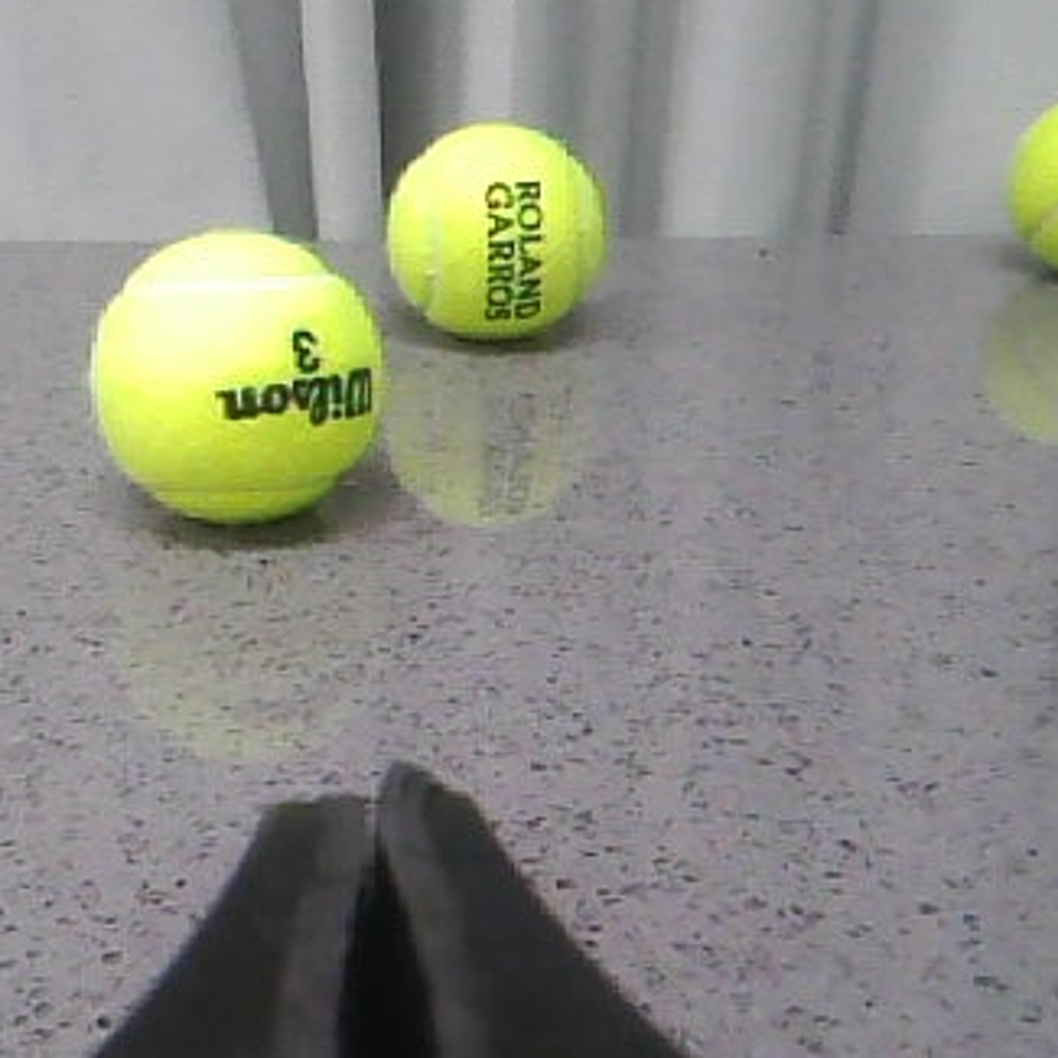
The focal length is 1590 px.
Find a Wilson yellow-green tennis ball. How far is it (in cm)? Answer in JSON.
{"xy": [239, 366], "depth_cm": 34.6}
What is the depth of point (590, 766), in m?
0.284
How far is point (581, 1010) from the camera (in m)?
0.086
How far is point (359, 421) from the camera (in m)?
0.366
